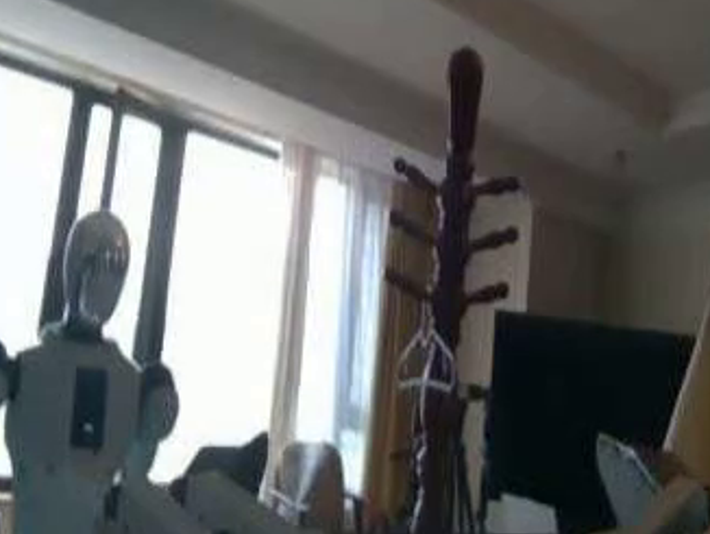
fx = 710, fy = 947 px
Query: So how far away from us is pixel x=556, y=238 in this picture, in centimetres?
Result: 533.1 centimetres
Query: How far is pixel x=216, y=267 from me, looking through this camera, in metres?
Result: 4.985 metres
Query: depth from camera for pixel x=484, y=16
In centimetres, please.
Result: 329.7 centimetres
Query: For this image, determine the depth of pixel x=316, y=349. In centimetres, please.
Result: 519.2 centimetres
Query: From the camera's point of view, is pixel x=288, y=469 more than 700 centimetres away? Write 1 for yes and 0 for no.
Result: 0
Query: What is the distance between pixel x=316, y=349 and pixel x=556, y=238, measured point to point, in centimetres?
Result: 191.6 centimetres
